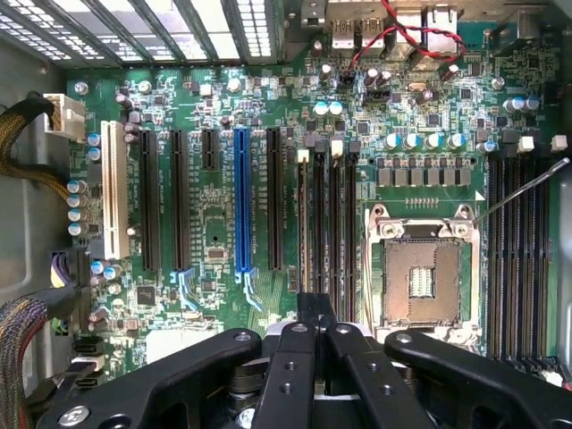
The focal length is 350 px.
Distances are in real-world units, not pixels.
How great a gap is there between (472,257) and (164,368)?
208mm

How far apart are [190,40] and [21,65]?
0.328 feet

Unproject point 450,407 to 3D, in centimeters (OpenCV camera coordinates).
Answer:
(4.5, 5.2, 9.5)

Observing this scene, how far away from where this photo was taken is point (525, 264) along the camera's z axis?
0.226m

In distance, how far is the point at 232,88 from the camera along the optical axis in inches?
8.90

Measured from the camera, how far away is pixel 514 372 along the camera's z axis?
0.288ft

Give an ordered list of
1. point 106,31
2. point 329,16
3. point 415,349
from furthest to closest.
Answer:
point 329,16 → point 106,31 → point 415,349

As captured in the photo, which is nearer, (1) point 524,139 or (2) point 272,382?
(2) point 272,382

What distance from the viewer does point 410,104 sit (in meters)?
0.227

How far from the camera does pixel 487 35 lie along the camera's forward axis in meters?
0.220

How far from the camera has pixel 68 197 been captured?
0.223 meters

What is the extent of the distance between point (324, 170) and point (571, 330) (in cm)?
18.8

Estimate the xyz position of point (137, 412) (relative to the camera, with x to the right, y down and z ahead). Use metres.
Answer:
(-0.031, 0.040, 0.072)

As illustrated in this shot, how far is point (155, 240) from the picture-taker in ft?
0.751

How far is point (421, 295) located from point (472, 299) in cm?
3.4

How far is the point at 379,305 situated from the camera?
0.758 ft

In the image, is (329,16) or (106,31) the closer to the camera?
(106,31)

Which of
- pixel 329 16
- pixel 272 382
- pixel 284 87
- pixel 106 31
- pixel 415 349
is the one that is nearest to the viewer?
pixel 272 382

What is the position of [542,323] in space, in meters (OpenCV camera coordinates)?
(0.169, 0.069, 0.228)

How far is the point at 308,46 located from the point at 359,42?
0.032 m

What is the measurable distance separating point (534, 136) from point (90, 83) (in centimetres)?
29.0

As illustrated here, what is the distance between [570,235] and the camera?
224 millimetres

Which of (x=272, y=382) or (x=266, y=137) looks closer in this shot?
(x=272, y=382)
